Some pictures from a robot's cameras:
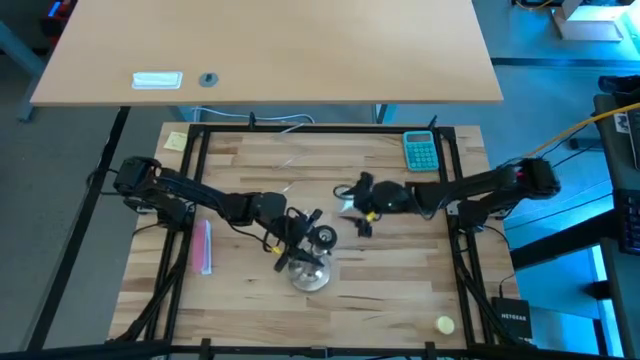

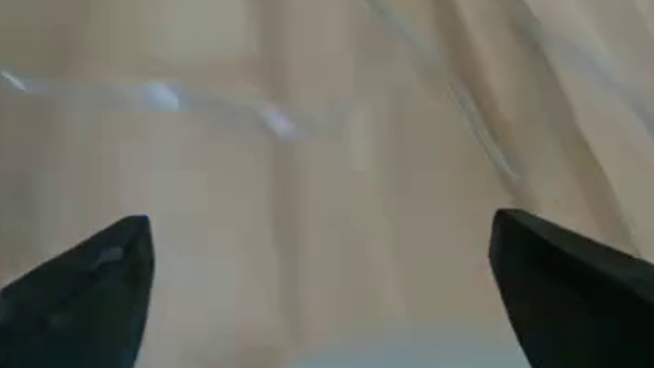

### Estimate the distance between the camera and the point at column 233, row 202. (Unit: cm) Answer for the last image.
25.5 cm

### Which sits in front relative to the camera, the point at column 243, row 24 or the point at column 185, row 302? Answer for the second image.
the point at column 185, row 302

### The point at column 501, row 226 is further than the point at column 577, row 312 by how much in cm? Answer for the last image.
2.2 cm

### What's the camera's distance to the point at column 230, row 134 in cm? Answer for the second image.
27.3 cm

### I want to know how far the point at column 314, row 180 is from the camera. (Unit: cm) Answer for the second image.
27.2 cm

